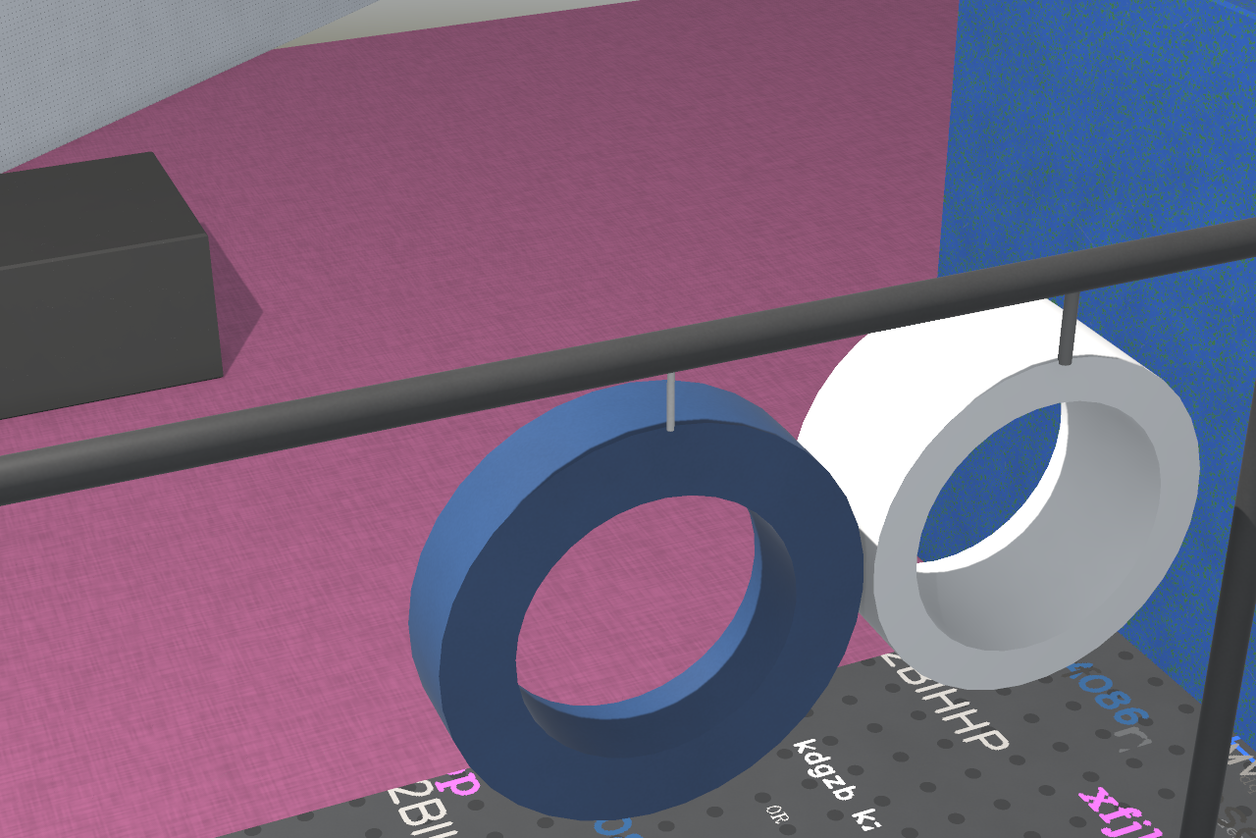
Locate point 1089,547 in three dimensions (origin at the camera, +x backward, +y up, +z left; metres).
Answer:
(-0.573, -0.036, -0.131)

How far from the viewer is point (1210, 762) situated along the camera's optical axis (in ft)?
1.982

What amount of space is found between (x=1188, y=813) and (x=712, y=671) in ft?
0.581

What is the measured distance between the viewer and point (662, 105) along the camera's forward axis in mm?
4278

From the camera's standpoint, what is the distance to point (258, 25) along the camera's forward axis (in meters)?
4.545

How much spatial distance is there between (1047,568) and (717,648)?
10.5 centimetres

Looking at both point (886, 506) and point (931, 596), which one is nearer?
point (886, 506)

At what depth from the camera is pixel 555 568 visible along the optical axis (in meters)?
2.697

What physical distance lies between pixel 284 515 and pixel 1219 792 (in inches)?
90.66

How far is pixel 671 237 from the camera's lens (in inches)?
144.22

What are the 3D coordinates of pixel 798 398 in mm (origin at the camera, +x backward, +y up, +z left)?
(-3118, 31, -263)

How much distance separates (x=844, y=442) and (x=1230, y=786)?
364 millimetres

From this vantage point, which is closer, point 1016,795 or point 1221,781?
point 1221,781

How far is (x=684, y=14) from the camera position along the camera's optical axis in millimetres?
4836

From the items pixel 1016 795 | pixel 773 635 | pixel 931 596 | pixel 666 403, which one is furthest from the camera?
pixel 1016 795

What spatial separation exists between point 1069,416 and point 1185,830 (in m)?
0.139

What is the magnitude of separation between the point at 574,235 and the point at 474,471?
10.515 feet

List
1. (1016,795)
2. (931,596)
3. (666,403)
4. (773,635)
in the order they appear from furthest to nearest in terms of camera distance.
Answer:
(1016,795) > (931,596) > (773,635) > (666,403)

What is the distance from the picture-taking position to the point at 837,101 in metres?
4.297

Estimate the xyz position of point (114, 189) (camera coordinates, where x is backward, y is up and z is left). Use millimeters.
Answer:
(-3216, 365, 819)

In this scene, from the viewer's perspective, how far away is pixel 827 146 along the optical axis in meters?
4.064

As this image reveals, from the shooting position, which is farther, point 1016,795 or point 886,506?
point 1016,795

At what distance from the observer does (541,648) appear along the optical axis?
2536mm
